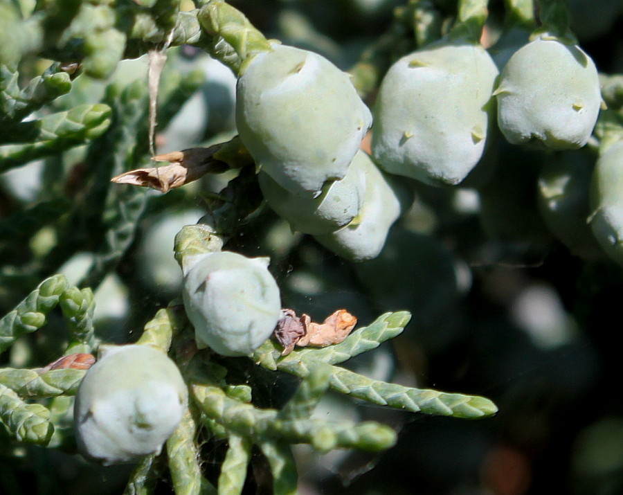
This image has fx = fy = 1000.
Depth to the orange dried leaf near (327, 329), please. Answer in centimetres. Answer in a sentence.
Answer:
The estimated depth of the orange dried leaf near (327, 329) from the camera is 6.4 cm.
how long is the juniper branch near (398, 392)
Answer in centimetres. Answer in a sentence.
Answer:
Based on the photo, the length of the juniper branch near (398, 392) is estimated at 1.4 cm.
The orange dried leaf near (327, 329) from the juniper branch near (398, 392), distance? Answer in centimetres. Answer in a sentence.
Answer:
The vector from the orange dried leaf near (327, 329) to the juniper branch near (398, 392) has a length of 0.6 cm.
What is the distance between the dried brown leaf near (174, 169) and the unripe juniper cone near (300, 118), measured point to point? Answer in centimetres. Answer in a sentence.
Answer:
Going straight from the dried brown leaf near (174, 169) to the unripe juniper cone near (300, 118) covers 1.2 cm.
What is the depth value of the juniper branch near (398, 392)? Answer in centimetres. Answer in a sentence.
Answer:
Seen from the camera, the juniper branch near (398, 392) lies at a depth of 6.2 cm.
